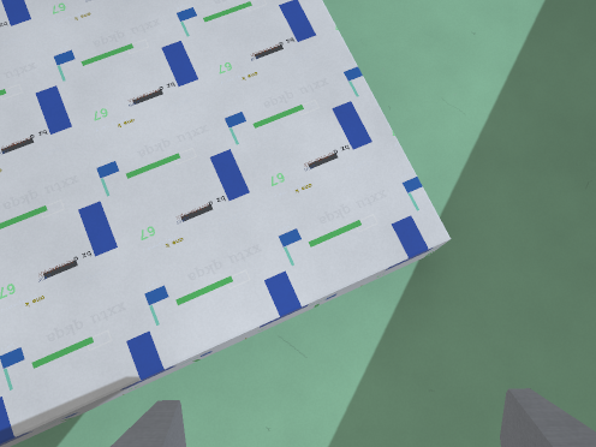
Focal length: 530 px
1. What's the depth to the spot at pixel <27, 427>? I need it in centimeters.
18.5 cm.
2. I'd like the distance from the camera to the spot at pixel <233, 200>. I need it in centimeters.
Approximately 20.9 cm.
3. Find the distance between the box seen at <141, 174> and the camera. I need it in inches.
I'd say 8.3 in.
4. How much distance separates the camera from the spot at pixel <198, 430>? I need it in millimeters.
The camera is 217 mm from the spot at pixel <198, 430>.
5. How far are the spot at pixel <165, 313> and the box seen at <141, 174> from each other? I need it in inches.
It comes to 2.2 in.
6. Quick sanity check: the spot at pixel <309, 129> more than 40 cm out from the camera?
no
